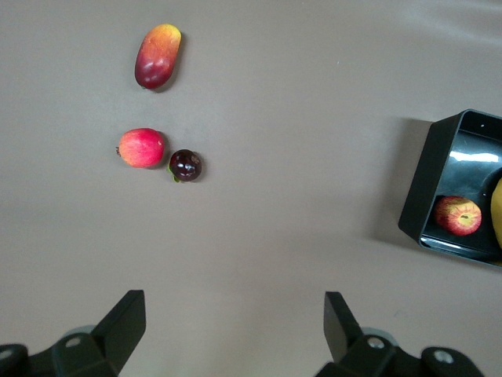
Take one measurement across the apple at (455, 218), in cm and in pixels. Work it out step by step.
Actual size ≈ 7.0 cm
Opposite edges: (447, 231), (468, 199)
Apparent size = sqrt((468 - 447)^2 + (231 - 199)^2) = 38 px
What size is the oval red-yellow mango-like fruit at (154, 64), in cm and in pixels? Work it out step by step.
Actual size ≈ 11.6 cm
Opposite edges: (148, 88), (165, 24)
Apparent size = sqrt((165 - 148)^2 + (88 - 24)^2) = 66 px
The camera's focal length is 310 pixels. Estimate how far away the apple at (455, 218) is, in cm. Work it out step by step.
Depth = focal length * actual size / apparent size = 310 * 7.0 / 38 = 57.1 cm
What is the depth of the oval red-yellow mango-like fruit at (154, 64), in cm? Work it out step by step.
Depth = focal length * actual size / apparent size = 310 * 11.6 / 66 = 54.5 cm
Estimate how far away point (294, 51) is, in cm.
57.7
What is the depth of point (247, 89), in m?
0.586
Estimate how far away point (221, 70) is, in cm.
58.2
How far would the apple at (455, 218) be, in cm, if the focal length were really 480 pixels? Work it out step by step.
Depth = focal length * actual size / apparent size = 480 * 7.0 / 38 = 88.4 cm
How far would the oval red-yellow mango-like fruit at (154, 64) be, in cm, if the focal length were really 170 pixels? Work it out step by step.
Depth = focal length * actual size / apparent size = 170 * 11.6 / 66 = 29.9 cm
